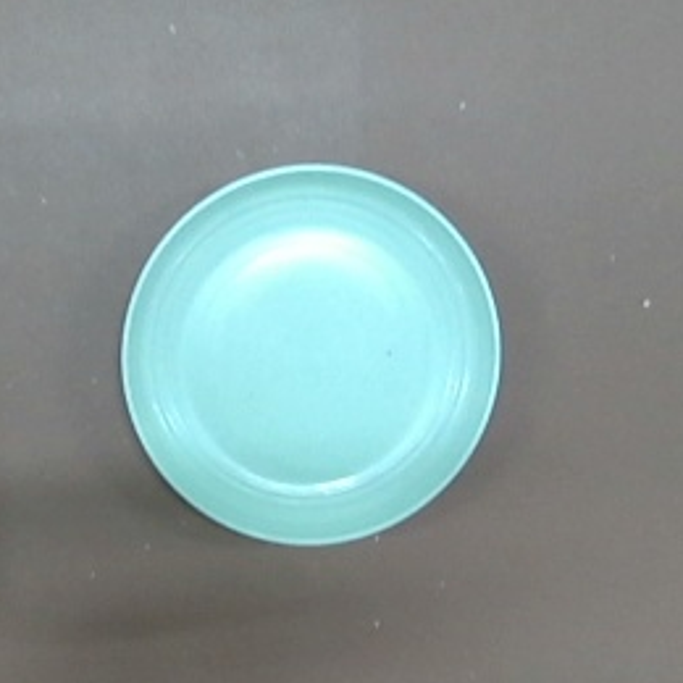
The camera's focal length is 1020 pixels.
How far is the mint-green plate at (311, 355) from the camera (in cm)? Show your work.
Physical span ≈ 19.9 cm
Edges: (311, 166), (311, 545)
Apparent span = 545 - 166 = 379 px
Depth = focal length · physical span / apparent span = 1020 · 19.9 / 379 = 53.6 cm
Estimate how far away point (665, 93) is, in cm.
53.5
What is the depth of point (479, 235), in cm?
54.6
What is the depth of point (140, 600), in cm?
57.7
